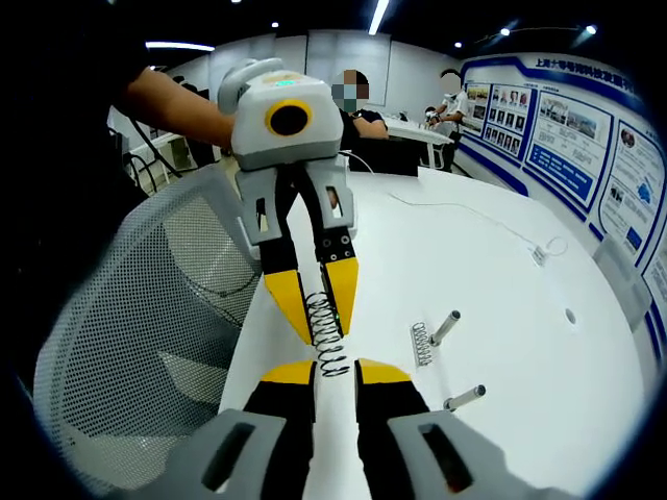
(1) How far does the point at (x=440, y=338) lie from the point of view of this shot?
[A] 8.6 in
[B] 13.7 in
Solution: A
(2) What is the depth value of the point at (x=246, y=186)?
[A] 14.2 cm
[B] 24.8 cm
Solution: A
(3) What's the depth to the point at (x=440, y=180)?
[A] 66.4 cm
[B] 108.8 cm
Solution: A
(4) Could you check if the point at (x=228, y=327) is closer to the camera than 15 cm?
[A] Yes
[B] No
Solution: B
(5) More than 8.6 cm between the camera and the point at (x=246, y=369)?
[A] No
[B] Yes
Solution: B
